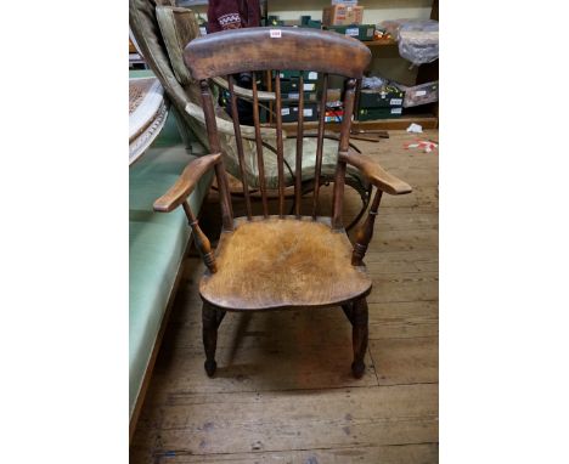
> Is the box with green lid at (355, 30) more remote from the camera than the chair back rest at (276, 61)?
yes
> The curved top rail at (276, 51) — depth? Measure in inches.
Roughly 47.8 inches.
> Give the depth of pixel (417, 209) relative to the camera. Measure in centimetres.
That's 213.8 centimetres.
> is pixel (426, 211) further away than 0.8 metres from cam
yes
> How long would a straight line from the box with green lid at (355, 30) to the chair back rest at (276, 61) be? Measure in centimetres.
About 174.9 centimetres, straight-line.
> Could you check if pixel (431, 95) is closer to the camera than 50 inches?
no
